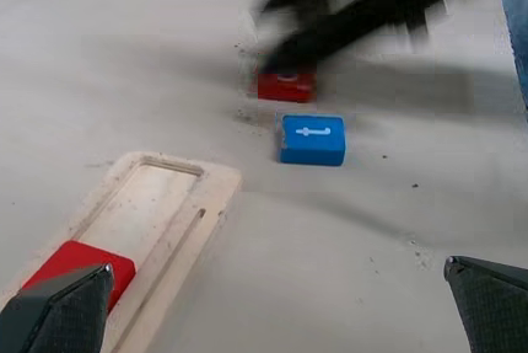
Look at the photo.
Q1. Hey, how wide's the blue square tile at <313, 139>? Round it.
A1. 3 cm

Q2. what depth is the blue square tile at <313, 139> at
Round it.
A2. 24 cm

